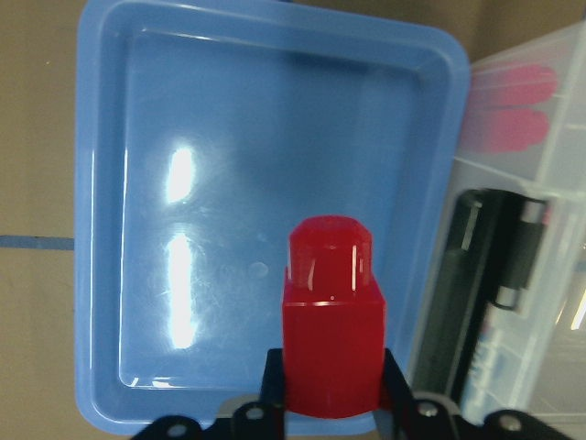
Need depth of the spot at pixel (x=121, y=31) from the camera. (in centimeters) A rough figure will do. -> 29cm.
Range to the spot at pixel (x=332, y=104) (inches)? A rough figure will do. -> 13in.
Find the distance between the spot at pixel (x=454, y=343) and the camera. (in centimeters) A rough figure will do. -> 21cm.
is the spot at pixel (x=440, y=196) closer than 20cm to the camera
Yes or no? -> No.
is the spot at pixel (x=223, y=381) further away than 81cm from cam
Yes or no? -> No.
